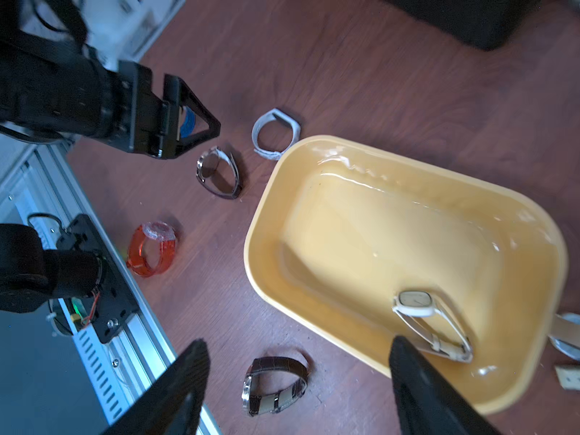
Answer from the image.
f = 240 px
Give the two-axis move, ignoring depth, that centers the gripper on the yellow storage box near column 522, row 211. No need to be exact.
Right 7 inches, up 0 inches
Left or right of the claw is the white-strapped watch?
Right
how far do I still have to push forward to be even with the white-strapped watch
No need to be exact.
5 inches
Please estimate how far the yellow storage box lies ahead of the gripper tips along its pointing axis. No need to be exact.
5 inches
